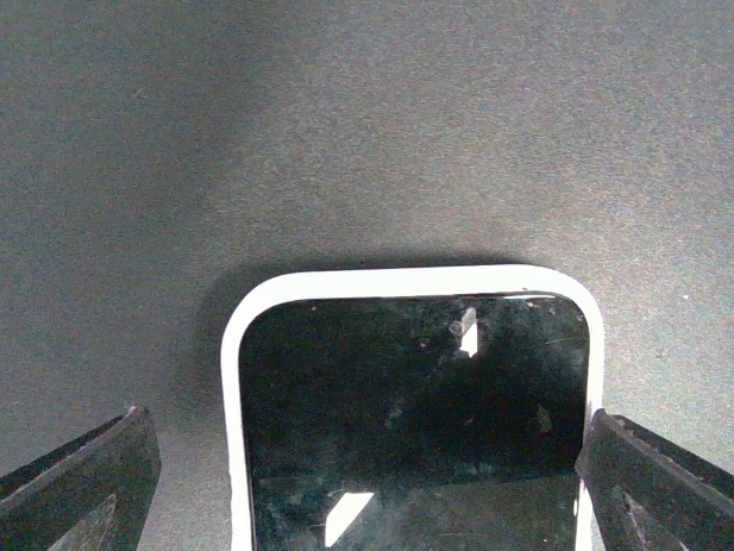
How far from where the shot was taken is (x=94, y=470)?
0.074 m

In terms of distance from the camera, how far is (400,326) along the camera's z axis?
0.093 m

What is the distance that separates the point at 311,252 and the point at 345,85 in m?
0.034

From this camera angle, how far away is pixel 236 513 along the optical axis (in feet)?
0.316

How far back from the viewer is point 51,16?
0.088 m

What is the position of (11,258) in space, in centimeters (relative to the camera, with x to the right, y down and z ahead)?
(-7.3, -0.3, 9.5)

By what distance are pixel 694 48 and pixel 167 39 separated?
106mm

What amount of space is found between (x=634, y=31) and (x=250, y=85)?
0.079 metres

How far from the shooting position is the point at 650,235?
101mm

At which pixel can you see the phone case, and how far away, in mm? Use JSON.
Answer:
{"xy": [403, 281], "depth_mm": 94}

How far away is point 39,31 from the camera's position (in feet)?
0.290

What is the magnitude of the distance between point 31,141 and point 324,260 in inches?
2.44

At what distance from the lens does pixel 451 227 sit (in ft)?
0.324

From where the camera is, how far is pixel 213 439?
0.340ft

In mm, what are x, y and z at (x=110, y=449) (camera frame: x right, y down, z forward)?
(-44, 30, 79)
